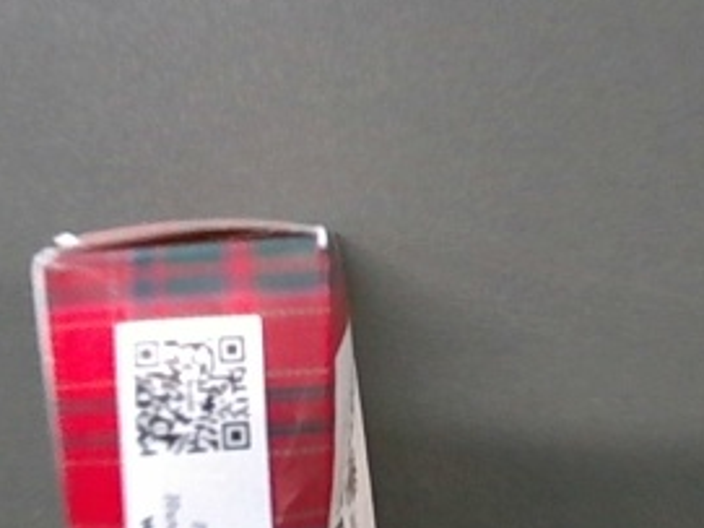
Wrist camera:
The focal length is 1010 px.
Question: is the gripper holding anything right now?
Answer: i can't tell, since no gripper fingers are visible in the photo.

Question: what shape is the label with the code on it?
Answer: it looks like a rectangle.

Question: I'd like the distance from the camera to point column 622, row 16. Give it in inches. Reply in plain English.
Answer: Around 9.1 in.

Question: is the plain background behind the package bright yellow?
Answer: no, it's grey

